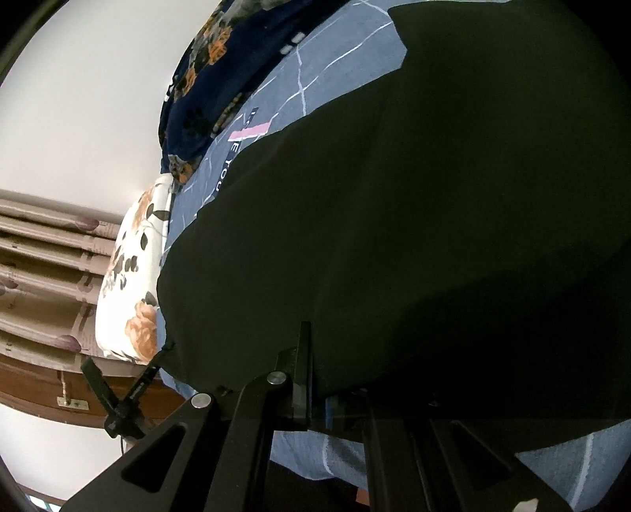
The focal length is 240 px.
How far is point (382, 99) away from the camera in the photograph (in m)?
0.107

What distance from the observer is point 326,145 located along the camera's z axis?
13.3 cm

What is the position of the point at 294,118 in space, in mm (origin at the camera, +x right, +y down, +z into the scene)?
(-19, -142, 200)

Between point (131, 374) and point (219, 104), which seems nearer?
point (219, 104)

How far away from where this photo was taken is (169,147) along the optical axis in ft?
1.450

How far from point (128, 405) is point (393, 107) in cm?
43.3

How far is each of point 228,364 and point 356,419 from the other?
146 mm

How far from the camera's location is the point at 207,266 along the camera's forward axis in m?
0.222

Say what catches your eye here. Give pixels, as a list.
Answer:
- pants (414,205)

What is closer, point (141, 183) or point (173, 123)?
point (173, 123)

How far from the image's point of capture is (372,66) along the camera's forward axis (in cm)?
13.5

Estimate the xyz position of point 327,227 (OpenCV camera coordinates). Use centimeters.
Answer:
(0.7, -2.1, 12.8)

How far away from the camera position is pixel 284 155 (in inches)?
6.30

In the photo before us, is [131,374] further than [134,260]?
Yes

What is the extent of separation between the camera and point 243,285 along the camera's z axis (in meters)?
0.175

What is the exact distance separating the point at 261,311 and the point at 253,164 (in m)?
0.132

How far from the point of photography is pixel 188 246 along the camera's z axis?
0.861 feet

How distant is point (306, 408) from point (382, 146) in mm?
113
